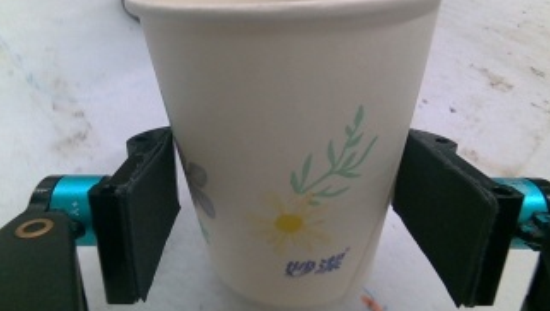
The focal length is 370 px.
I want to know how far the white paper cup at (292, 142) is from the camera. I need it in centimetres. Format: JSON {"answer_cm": 6.7}
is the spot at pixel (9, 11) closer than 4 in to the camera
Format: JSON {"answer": false}
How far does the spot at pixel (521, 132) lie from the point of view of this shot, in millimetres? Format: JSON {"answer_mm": 188}
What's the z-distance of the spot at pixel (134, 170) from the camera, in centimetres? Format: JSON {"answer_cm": 7.6}
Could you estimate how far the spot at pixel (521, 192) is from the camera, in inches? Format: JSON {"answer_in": 3.0}
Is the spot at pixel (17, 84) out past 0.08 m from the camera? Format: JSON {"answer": true}
